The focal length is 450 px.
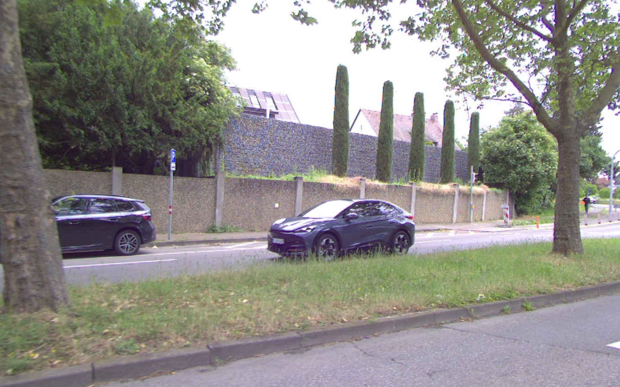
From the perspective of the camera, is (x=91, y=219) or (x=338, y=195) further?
(x=338, y=195)

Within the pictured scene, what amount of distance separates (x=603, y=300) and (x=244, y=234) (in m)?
11.9

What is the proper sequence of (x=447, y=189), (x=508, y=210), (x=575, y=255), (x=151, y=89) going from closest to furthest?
(x=575, y=255)
(x=151, y=89)
(x=447, y=189)
(x=508, y=210)

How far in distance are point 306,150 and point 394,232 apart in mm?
12640

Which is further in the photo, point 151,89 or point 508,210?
point 508,210

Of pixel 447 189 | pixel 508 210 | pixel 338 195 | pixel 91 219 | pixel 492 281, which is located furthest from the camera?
pixel 508 210

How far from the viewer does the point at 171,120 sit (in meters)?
16.2

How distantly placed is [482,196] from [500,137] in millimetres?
5321

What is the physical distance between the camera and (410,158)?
95.1 feet

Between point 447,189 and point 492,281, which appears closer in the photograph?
point 492,281

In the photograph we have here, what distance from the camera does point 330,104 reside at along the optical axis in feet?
81.1

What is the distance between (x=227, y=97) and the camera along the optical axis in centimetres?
2129

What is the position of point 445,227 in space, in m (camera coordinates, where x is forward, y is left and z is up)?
(24.46, -7.21, -1.75)

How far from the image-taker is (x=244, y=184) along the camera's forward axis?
18.6 meters

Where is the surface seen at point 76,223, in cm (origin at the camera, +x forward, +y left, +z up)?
(1130, 595, -75)

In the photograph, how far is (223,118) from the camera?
20.5 metres

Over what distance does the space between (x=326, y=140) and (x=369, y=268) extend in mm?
17887

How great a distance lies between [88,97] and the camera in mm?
14515

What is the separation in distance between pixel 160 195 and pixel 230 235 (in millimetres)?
2965

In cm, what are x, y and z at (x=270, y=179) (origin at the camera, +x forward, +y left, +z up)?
(1951, 171, 59)

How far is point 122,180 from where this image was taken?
1557 cm

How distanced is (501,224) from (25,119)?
1028 inches

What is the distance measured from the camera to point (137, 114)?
1555cm
